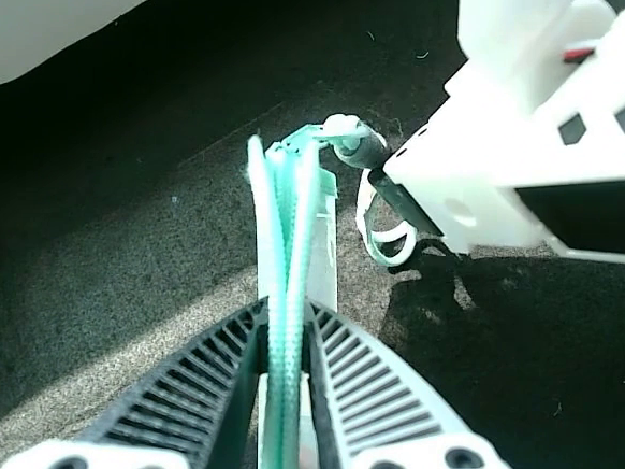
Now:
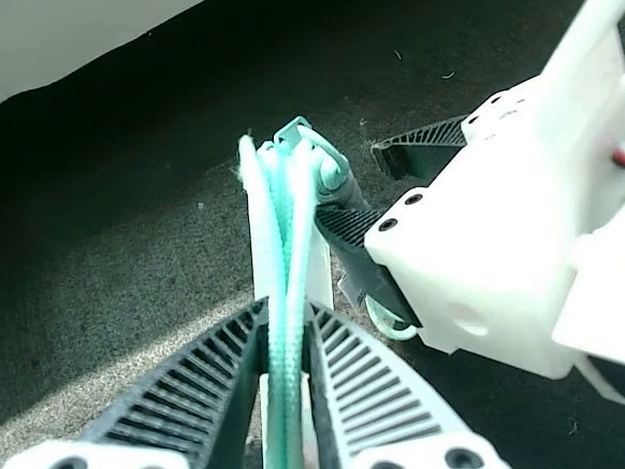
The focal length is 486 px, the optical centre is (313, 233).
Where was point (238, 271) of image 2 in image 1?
[215, 265]
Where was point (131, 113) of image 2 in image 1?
[99, 106]
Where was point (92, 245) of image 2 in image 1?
[64, 245]
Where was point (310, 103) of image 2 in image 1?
[284, 89]
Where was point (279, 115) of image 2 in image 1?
[250, 102]
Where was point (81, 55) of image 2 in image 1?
[44, 48]
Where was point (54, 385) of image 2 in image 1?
[30, 390]
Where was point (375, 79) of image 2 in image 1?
[349, 61]
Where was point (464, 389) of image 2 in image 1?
[448, 375]
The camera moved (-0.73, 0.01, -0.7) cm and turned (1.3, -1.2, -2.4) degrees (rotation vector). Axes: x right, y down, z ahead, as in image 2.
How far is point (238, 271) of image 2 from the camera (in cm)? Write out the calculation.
Same point in image 1: (215, 265)
Lens distortion: small
Without the rotation = (215, 265) rotated by (-1.3, 1.2, 2.4) degrees = (224, 272)
Shift in x = 224 - 238 = -14 px
Pixels from centre = 224 - 313 = -89 px
Depth = (focal length · move right - pixels from centre · move ahead) / shift = (486 · (-0.73) - (-89) · (-0.7)) / (-14) = (-354.78 - 62.3) / (-14) = -417.08 / (-14) = 29.8 cm
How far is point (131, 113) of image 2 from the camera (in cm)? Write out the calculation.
Same point in image 1: (99, 106)
Lens distortion: small
Without the rotation = (99, 106) rotated by (-1.3, 1.2, 2.4) degrees = (117, 110)
Shift in x = 117 - 131 = -14 px
Pixels from centre = 117 - 313 = -196 px
Depth = (focal length · move right - pixels from centre · move ahead) / shift = (486 · (-0.73) - (-196) · (-0.7)) / (-14) = (-354.78 - 137.2) / (-14) = -491.98 / (-14) = 35.1 cm
